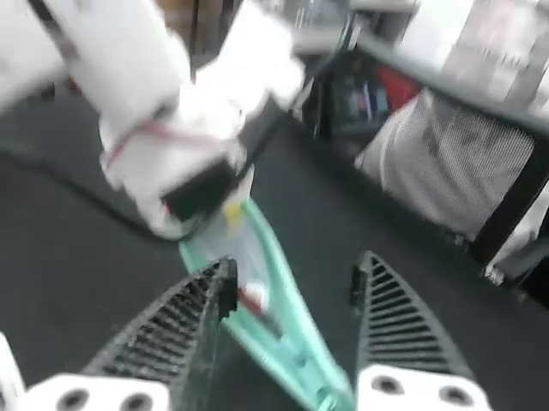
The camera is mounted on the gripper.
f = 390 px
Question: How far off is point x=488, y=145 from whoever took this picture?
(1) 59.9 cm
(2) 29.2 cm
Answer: 1

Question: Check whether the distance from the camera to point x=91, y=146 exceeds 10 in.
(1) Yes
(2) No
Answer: 1

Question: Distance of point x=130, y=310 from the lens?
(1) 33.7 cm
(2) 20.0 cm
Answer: 1

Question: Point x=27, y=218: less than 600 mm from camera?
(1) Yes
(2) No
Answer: 1

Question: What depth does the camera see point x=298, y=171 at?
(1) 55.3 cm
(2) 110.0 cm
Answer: 1

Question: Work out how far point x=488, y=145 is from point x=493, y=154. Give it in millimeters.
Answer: 16 mm

